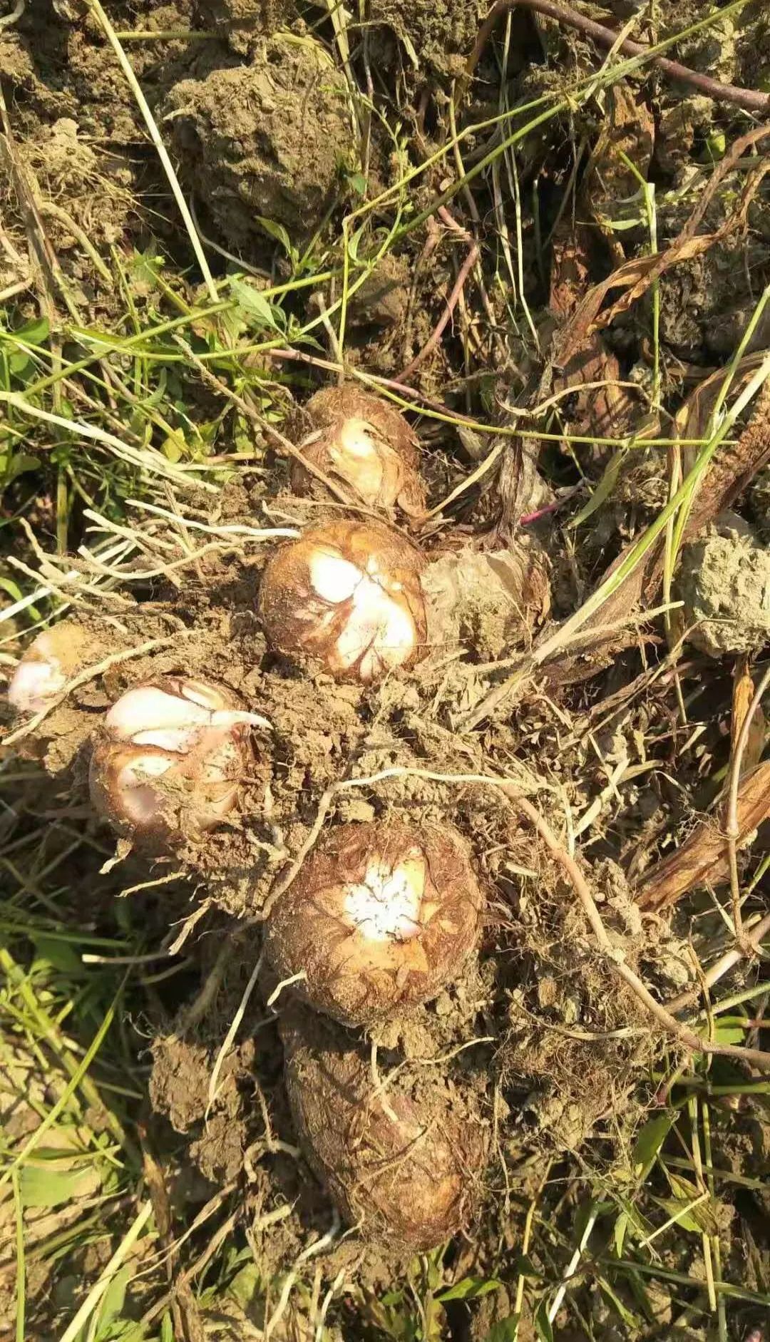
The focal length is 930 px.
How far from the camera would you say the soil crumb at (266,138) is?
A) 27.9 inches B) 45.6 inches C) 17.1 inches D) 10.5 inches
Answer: D)
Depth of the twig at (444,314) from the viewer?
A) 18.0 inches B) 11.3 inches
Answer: B)
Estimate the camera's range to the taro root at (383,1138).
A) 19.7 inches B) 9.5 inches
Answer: B)
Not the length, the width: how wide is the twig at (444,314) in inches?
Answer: 0.1 inches.
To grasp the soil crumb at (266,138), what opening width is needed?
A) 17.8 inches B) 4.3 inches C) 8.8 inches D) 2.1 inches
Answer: D)
